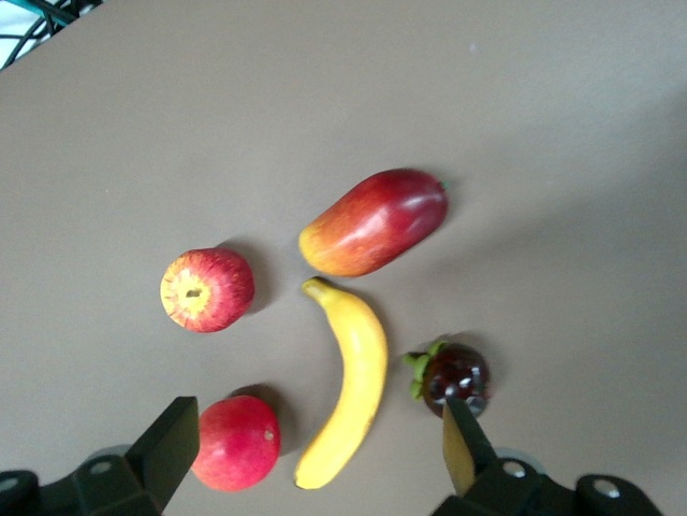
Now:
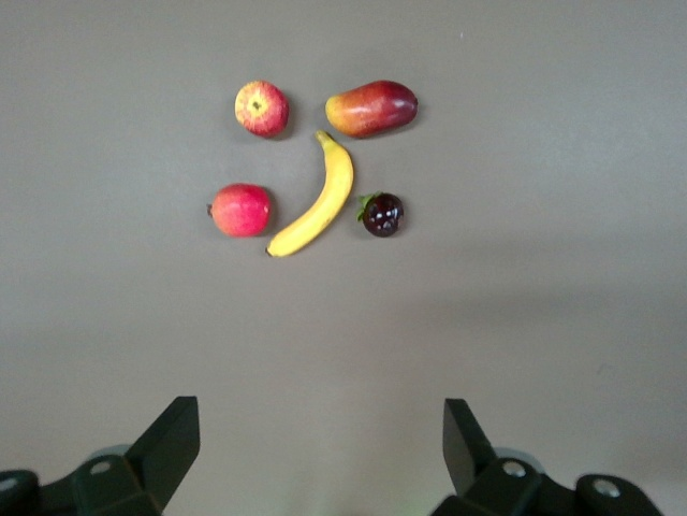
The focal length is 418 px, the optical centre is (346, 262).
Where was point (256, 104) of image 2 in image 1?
[192, 293]
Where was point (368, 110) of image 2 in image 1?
[367, 235]
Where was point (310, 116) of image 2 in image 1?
[286, 260]
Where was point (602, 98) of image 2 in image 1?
out of view
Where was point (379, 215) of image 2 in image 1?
[449, 391]
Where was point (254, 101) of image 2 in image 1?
[188, 290]
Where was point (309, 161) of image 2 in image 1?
[310, 326]
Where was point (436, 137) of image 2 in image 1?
[493, 220]
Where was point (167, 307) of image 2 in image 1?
out of view
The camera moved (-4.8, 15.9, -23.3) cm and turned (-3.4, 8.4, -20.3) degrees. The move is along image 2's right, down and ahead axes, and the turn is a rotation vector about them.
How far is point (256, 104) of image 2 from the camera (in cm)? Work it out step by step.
In image 1: (192, 293)
Lens distortion: small
With the camera's turn undone = (192, 293) rotated by (3.4, -8.4, 20.3) degrees = (122, 199)
Shift in x = 122 - 256 = -134 px
Pixels from centre = 122 - 346 = -224 px
Depth = (focal length · move right - pixels from centre · move ahead) / shift = (418 · (-4.8) - (-224) · (-23.3)) / (-134) = (-2006.4 - 5219.2) / (-134) = -7225.6 / (-134) = 53.9 cm
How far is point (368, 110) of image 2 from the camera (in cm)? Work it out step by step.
In image 1: (367, 235)
Lens distortion: small
With the camera's turn undone = (367, 235) rotated by (3.4, -8.4, 20.3) degrees = (319, 209)
Shift in y = 209 - 110 = 99 px
Pixels from centre = 209 - 262 = -53 px
Depth = (focal length · move down - pixels from centre · move ahead) / shift = (418 · 15.9 - (-53) · (-23.3)) / 99 = (6646.2 - 1234.9) / 99 = 5411.3 / 99 = 54.7 cm
